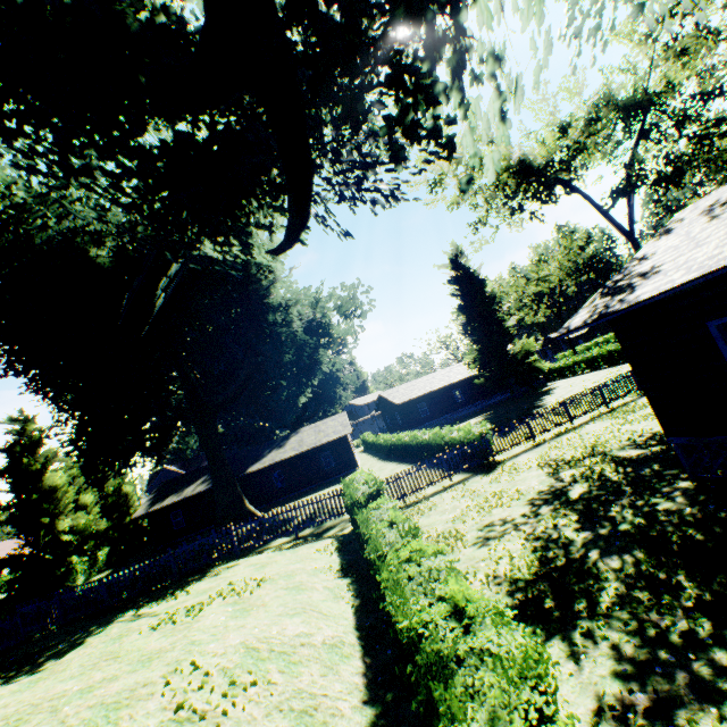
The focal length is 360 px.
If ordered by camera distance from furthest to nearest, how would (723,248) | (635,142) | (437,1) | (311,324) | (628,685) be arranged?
(311,324) > (635,142) > (723,248) > (437,1) > (628,685)

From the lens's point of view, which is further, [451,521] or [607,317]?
[451,521]

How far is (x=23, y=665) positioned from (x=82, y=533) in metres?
29.9

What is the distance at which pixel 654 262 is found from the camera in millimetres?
8891

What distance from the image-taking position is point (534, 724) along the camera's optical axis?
9.54 ft

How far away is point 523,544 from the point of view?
8938 millimetres

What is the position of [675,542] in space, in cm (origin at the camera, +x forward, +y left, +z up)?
(682, -585, -336)

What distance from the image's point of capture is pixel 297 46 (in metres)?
9.10

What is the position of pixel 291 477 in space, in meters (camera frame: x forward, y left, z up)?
(34.97, 6.94, -10.98)

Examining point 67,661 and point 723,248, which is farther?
point 67,661

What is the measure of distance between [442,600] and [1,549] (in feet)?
347

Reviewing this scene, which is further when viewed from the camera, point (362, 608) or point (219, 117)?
point (219, 117)

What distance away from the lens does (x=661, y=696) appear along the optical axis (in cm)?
427

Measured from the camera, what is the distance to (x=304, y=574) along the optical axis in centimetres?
1023

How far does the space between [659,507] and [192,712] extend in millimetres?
9824

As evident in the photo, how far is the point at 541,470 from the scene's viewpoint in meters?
13.9

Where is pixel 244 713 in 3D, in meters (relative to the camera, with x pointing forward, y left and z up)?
(5.22, 1.71, -5.03)

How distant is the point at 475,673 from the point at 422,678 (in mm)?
717

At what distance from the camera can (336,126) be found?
5852 mm

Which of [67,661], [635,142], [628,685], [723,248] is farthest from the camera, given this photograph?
[635,142]

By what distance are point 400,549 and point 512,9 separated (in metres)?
10.5

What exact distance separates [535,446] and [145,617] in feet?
54.2

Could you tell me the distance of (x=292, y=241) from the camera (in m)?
5.42
